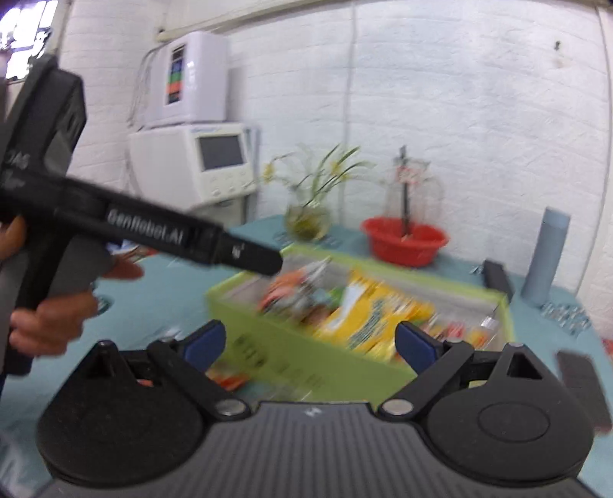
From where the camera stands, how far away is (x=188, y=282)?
44.1cm

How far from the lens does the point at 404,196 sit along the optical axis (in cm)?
57.0

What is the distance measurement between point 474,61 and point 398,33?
195mm

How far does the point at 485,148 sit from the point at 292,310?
0.55 meters

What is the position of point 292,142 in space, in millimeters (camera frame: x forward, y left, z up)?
(761, 65, 316)

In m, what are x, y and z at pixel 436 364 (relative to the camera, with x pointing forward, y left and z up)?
(0.075, -0.036, -0.032)

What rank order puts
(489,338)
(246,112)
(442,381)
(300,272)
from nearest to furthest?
(442,381) < (489,338) < (300,272) < (246,112)

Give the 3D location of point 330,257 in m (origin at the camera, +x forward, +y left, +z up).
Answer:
(0.361, -0.018, -0.003)

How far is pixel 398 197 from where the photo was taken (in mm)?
586

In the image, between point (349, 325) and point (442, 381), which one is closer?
point (442, 381)

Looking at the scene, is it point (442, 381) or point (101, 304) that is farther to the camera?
point (101, 304)

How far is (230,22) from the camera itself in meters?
0.69

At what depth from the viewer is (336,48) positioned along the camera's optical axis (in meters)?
0.61

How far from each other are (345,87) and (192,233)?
67.7 centimetres

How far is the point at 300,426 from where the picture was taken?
5.0cm

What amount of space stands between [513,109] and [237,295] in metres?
0.65

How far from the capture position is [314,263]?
34.4 cm

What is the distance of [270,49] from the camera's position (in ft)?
2.27

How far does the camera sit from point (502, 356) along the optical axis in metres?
0.07

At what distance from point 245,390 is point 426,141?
60.7 cm

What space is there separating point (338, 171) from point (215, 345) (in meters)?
0.54

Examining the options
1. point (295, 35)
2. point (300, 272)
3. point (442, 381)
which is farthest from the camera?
point (295, 35)
